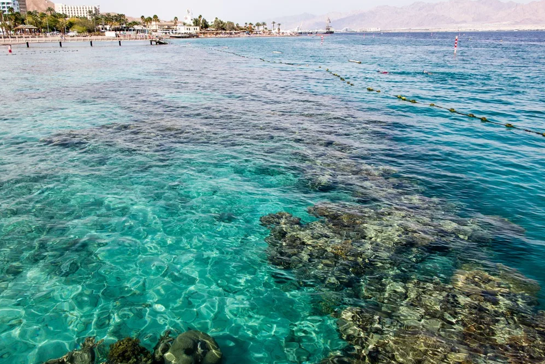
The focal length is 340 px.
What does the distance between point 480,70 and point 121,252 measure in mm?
62506

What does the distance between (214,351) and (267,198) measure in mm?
7632

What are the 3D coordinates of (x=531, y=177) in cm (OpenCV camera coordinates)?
(1256, -20, 1676)

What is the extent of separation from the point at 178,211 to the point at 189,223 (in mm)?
989

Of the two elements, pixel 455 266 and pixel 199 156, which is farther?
pixel 199 156

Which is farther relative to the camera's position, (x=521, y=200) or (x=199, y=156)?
(x=199, y=156)

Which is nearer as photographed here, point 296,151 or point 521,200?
point 521,200

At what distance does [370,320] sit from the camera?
8338 millimetres

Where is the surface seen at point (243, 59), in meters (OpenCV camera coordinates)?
(-6.53, -27.61, 76.89)

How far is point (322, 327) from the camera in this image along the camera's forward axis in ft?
27.3

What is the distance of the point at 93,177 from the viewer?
15.7 metres

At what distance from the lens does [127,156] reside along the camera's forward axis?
18.3m

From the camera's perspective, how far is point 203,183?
15565 millimetres

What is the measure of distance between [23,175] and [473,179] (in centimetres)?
2102

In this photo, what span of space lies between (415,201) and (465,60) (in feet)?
236

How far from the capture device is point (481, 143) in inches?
862

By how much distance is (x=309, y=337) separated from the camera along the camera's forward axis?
8.10m

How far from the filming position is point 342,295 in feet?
30.1

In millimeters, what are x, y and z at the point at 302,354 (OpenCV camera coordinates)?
(665, 3835, 7688)

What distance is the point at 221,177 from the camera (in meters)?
16.2

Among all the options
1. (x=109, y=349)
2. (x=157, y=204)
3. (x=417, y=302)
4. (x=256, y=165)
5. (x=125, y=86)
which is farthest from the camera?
(x=125, y=86)

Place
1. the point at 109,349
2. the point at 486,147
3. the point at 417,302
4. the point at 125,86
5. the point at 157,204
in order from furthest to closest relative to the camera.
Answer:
1. the point at 125,86
2. the point at 486,147
3. the point at 157,204
4. the point at 417,302
5. the point at 109,349

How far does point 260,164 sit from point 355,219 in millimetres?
6736
